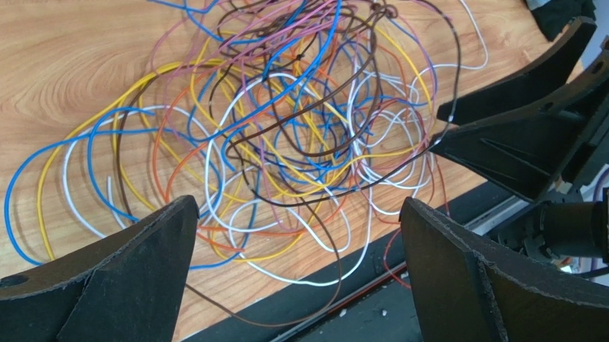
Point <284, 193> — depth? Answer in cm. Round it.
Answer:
Roughly 31 cm from the viewpoint.
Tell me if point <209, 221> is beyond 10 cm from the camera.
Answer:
yes
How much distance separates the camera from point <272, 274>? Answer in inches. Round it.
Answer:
That's 12 in.
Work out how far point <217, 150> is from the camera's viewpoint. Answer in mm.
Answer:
Around 288 mm.
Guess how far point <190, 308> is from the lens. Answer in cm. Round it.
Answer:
Estimated at 27 cm.
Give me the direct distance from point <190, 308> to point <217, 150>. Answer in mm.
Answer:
108 mm or so.
